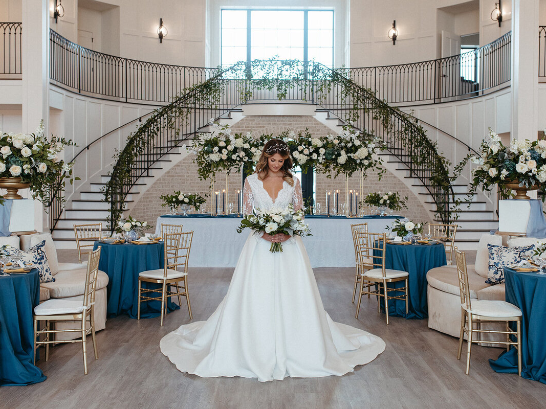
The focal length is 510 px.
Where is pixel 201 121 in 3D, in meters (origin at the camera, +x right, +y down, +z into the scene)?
(-1.94, -2.27, 14.06)

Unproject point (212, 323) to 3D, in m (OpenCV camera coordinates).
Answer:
(-0.51, 0.99, 4.30)

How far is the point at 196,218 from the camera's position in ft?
27.8

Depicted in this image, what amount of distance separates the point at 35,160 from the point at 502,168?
4.84 metres

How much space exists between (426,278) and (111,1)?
38.4 ft

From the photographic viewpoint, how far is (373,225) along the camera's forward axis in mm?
8508

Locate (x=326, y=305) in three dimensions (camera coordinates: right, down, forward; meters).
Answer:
(0.64, 1.20, 6.09)

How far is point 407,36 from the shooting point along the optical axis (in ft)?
46.4

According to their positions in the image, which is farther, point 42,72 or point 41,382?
point 42,72

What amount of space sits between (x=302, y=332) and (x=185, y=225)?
16.1 ft

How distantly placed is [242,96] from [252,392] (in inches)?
417

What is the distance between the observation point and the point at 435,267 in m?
5.85

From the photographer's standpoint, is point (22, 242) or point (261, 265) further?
point (22, 242)

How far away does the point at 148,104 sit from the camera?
13.6 m

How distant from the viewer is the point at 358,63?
14.5 m

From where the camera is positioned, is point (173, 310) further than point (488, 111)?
No

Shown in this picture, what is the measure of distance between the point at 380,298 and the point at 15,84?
27.1ft

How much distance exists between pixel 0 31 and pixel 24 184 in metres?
8.92

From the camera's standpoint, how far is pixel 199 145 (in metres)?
8.67

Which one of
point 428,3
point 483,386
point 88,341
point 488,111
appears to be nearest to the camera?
point 483,386

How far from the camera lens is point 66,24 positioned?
12.7 metres

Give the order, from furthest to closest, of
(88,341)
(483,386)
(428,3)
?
(428,3) > (88,341) > (483,386)

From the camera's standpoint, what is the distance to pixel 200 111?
13907mm
